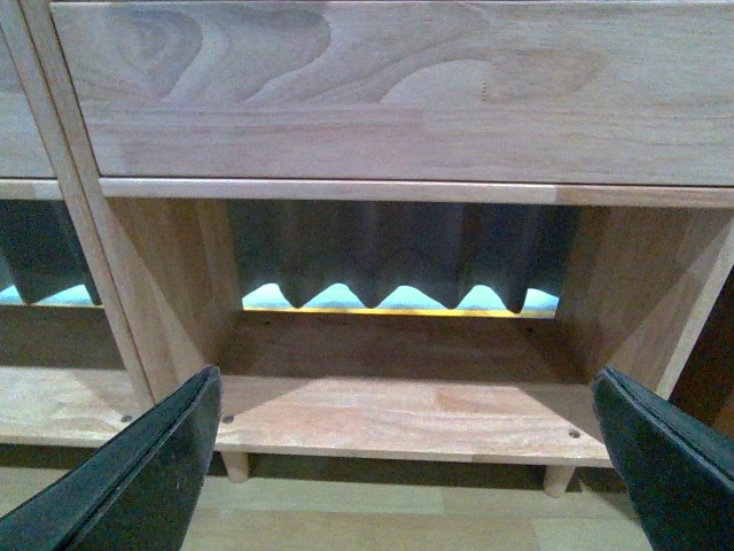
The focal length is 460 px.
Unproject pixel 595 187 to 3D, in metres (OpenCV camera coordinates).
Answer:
(0.190, -0.078, 0.376)

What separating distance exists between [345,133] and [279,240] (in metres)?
0.501

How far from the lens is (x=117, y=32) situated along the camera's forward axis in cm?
33.8

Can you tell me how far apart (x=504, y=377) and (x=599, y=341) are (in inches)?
5.62

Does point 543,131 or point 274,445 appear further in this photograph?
point 274,445

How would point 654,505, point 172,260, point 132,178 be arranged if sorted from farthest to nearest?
point 172,260
point 132,178
point 654,505

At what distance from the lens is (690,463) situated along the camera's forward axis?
0.242 ft

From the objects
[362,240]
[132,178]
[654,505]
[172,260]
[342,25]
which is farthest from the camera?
[362,240]

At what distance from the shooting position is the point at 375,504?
0.675 meters

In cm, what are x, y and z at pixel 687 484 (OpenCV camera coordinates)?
(5.3, 3.4, 7.5)

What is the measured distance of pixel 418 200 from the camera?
0.388 m

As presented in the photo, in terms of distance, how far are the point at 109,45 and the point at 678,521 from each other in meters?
0.424

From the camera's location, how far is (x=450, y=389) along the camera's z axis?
2.183 ft

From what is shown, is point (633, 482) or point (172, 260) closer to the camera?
point (633, 482)

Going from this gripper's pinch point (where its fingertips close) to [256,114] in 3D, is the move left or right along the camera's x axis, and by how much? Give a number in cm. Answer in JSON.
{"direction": "left", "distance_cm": 9.5}

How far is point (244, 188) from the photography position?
1.270ft

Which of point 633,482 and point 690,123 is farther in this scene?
point 690,123

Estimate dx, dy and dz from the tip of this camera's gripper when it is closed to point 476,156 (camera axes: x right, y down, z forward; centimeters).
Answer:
(8.0, -12.3, 26.8)

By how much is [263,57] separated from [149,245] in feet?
0.790

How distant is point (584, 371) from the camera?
0.690 m

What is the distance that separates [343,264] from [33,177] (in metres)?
0.531

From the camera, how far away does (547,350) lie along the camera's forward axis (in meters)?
0.750

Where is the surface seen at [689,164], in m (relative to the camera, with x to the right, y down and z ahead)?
(0.260, -0.094, 0.365)

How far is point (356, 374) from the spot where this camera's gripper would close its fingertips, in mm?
609

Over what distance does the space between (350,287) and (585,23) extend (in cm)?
61.5

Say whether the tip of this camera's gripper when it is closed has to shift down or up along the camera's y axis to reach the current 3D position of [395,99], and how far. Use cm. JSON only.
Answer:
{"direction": "up", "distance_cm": 16.2}

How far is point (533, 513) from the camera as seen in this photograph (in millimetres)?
661
